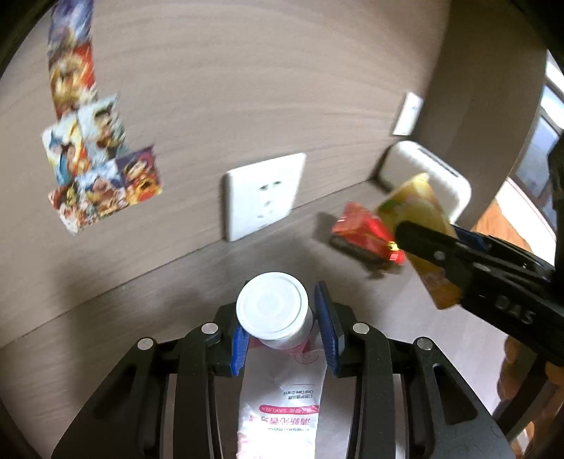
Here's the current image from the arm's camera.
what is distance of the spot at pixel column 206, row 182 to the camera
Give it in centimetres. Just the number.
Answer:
16.3
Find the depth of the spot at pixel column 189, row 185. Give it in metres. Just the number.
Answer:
0.154
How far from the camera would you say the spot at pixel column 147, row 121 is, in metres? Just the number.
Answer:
0.098
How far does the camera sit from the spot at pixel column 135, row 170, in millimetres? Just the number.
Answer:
114
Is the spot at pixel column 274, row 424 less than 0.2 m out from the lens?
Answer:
yes
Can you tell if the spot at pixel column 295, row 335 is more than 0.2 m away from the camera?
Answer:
no
